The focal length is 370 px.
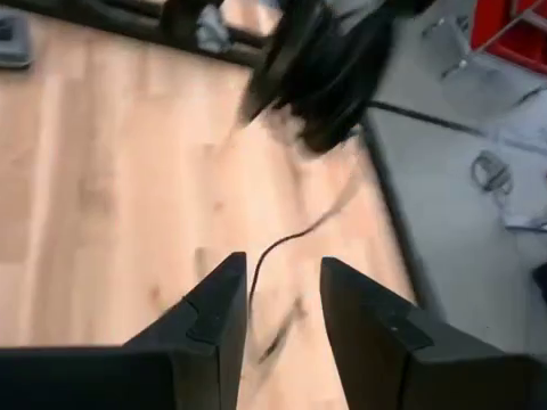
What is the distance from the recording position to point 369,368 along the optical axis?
0.074 metres

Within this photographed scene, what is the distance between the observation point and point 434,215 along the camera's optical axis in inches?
81.77

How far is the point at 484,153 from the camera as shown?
105.34 inches

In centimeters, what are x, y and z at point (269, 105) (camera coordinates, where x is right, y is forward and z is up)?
(-0.2, 14.8, 4.0)

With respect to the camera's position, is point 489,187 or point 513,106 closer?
point 489,187

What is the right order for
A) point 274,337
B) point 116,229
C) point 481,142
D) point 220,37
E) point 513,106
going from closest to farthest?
point 116,229 → point 274,337 → point 220,37 → point 481,142 → point 513,106

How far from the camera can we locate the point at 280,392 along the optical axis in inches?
16.95

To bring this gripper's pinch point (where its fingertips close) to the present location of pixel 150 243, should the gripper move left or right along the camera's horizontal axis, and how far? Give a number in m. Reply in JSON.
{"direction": "left", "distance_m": 0.148}

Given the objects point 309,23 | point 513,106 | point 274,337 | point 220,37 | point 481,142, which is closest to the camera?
point 309,23

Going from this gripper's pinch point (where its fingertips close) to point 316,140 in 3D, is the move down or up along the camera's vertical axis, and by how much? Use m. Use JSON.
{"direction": "up", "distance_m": 0.044}

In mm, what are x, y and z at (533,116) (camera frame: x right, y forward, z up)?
(2324, 3426, 791)

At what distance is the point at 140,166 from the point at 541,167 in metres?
3.474

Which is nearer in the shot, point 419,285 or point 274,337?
point 274,337

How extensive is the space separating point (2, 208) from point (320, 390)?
41.7cm

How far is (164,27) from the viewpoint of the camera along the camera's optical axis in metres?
0.546

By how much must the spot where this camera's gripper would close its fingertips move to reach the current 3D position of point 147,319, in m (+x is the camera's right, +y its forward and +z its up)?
(-0.140, 0.278, -0.104)

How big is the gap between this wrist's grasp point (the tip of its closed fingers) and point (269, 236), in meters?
0.405

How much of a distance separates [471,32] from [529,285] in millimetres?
1832

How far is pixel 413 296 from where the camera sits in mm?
609

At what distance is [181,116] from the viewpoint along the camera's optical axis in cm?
52.2

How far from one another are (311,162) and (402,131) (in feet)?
5.987

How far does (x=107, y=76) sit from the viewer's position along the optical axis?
1.596 ft

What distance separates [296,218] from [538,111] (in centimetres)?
391.8

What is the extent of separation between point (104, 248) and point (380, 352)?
38.6 centimetres

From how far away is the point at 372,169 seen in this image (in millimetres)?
693

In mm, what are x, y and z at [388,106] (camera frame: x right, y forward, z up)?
(692, 2288, 600)

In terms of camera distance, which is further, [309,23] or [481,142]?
[481,142]
